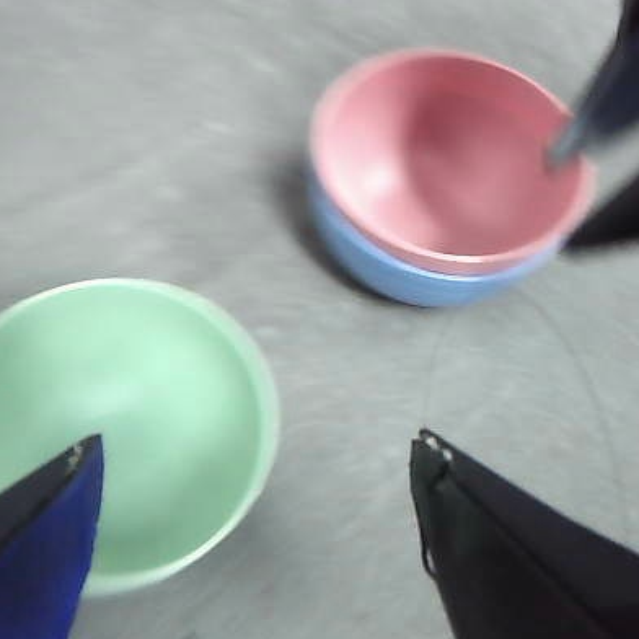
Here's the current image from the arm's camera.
To line the gripper up with the green bowl located at (x=137, y=362), it needs to move 7 centimetres to the left.
For alignment with the blue bowl located at (x=405, y=282), the direction of travel is right.
The forward offset of the blue bowl located at (x=405, y=282) from the gripper's fingertips along the approach axis is 27 centimetres.
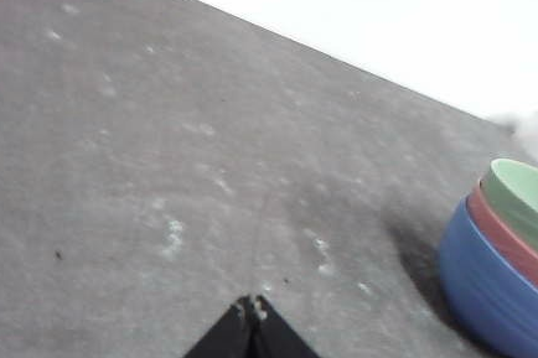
To line the gripper up with the blue bowl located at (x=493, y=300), it needs to move 17 centimetres to the right.
The forward offset of the blue bowl from the gripper's fingertips along the approach axis is 23 centimetres.
